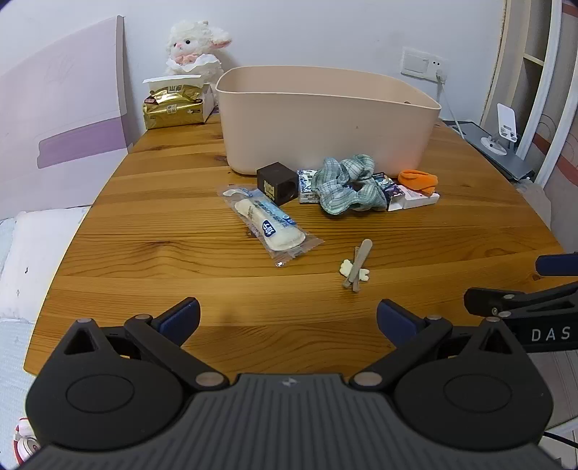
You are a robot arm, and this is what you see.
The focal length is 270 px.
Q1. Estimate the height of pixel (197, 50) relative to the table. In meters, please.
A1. 0.143m

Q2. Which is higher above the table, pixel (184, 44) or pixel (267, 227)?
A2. Pixel (184, 44)

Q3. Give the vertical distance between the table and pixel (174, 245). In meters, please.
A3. 0.000m

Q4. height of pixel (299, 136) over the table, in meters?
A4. 0.067m

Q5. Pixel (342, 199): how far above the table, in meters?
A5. 0.029m

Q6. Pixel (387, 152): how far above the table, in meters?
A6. 0.051m

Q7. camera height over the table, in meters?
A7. 0.195m

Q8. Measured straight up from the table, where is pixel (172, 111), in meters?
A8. 0.035m

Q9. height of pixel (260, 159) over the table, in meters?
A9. 0.034m

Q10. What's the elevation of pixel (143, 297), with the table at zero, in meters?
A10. 0.000m

